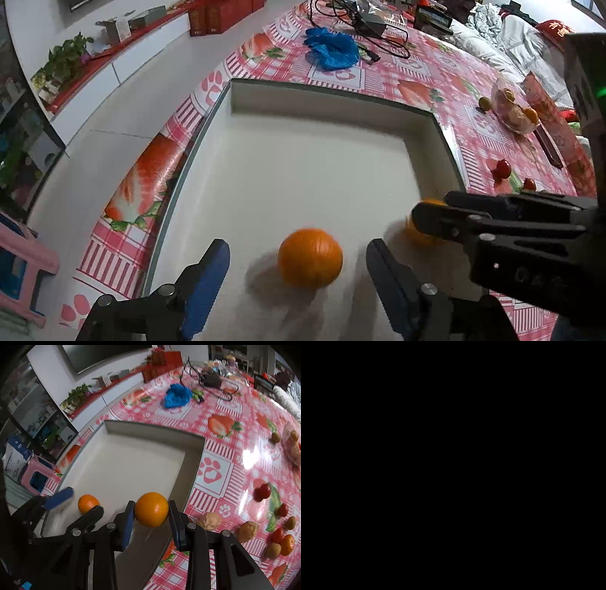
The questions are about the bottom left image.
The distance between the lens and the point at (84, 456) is 0.207 m.
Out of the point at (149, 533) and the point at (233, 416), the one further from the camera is the point at (233, 416).
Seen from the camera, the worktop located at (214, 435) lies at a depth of 0.188 m.
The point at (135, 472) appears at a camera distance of 0.181 m.
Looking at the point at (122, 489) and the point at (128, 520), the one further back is the point at (122, 489).
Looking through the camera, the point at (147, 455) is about 0.192 m away.
